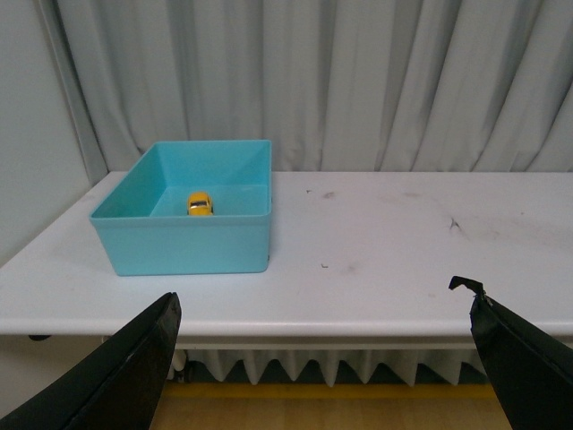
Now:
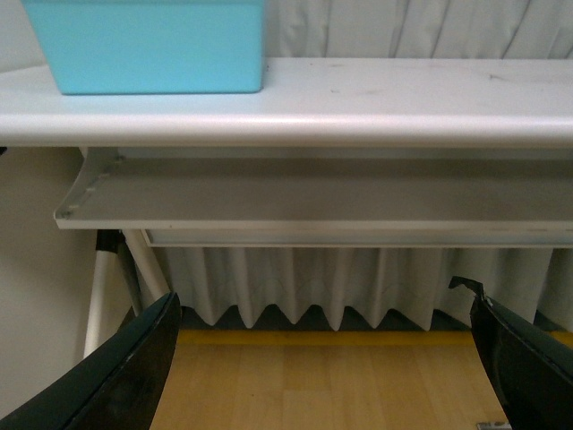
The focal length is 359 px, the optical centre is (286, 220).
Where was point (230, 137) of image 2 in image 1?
moved
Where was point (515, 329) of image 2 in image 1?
on the gripper
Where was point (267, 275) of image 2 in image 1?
hidden
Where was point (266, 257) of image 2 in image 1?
hidden
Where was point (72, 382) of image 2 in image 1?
on the gripper
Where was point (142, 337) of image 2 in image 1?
on the gripper
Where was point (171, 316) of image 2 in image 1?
on the gripper
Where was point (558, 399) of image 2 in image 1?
on the gripper
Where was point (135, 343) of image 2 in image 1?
on the gripper
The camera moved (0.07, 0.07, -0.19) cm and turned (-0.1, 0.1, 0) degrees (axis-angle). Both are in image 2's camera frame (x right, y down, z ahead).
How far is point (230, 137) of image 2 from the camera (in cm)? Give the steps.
Match in image 1: it moved, so can't triangulate
Depth by eye ≈ 31.1 cm
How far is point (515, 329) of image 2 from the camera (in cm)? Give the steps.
Match in image 1: it moves with the camera, so can't triangulate
Depth by eye ≈ 8.1 cm
